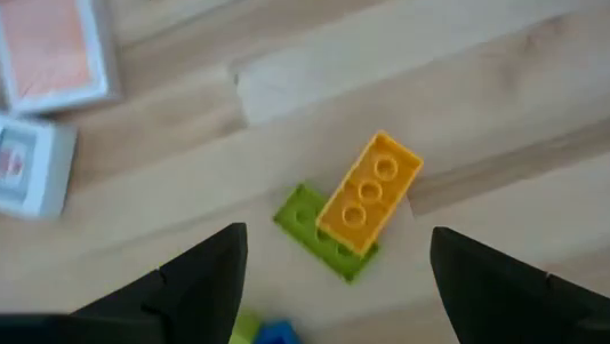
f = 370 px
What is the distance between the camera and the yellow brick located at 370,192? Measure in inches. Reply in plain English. Maybe 8.1 inches.
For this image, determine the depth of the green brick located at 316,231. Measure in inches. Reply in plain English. The green brick located at 316,231 sits about 8.8 inches away.
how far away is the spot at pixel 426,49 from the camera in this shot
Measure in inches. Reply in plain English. 8.9 inches or so.
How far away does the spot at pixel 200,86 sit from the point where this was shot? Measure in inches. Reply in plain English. It's roughly 9.5 inches from the lens.
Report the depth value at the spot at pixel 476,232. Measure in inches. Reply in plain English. Close to 9.0 inches.
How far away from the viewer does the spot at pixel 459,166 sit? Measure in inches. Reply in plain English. That's 9.0 inches.
